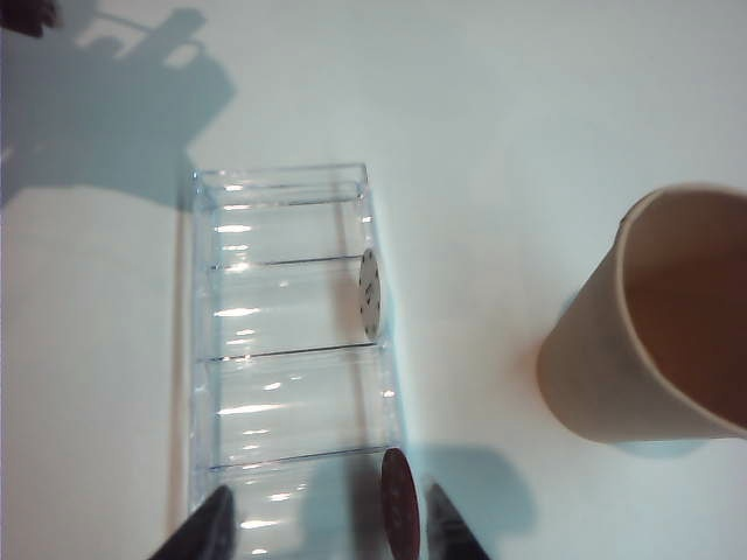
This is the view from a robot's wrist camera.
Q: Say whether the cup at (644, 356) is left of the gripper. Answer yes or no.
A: No.
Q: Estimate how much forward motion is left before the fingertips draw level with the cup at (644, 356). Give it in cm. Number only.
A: 4.4
